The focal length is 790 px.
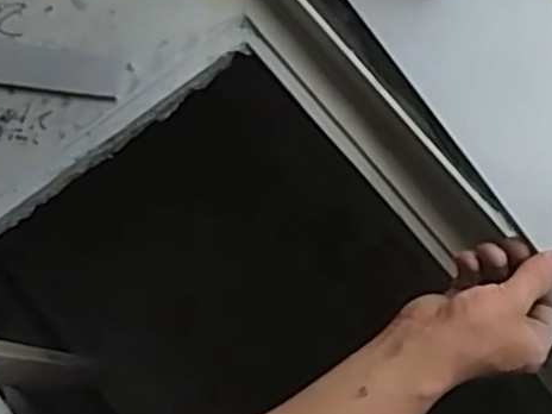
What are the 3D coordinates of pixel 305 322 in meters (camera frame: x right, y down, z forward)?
(0.064, 0.249, 1.693)

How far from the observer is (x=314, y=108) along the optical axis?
0.852 metres

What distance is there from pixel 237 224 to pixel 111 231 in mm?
283

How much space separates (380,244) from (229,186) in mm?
363

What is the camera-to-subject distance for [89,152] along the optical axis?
0.851m

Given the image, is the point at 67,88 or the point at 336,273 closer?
the point at 67,88

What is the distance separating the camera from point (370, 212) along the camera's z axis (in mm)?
1682

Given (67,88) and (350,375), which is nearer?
(350,375)

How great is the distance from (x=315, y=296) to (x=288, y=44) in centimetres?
92.3

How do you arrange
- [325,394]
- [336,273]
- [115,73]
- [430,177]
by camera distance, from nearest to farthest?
1. [325,394]
2. [430,177]
3. [115,73]
4. [336,273]

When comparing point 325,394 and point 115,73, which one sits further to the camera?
point 115,73

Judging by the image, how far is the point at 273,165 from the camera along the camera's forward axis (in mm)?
1744

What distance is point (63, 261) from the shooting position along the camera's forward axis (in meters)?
1.784

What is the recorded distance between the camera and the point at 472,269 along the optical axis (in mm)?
595

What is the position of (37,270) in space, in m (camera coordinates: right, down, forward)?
(-0.519, 0.139, 1.772)

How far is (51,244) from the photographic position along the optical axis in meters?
1.789

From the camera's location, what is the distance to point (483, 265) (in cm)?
59.4

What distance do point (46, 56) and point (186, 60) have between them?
0.152m

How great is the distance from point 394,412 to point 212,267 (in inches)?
50.04

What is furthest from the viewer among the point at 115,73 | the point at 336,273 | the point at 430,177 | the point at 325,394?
the point at 336,273

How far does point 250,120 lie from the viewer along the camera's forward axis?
1.745 metres

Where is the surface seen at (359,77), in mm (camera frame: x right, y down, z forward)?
(87, -134, 812)
